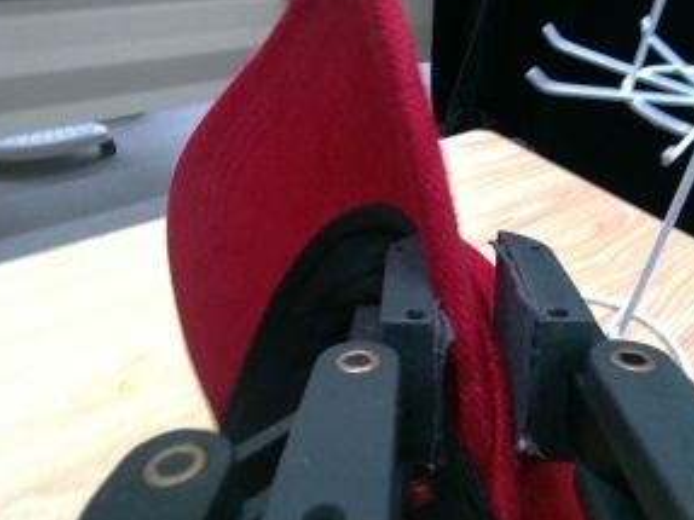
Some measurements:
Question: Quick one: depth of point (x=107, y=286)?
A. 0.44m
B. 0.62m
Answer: A

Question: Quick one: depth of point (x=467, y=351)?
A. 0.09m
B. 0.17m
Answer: A

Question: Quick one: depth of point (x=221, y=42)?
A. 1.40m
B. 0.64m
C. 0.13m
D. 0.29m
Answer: A

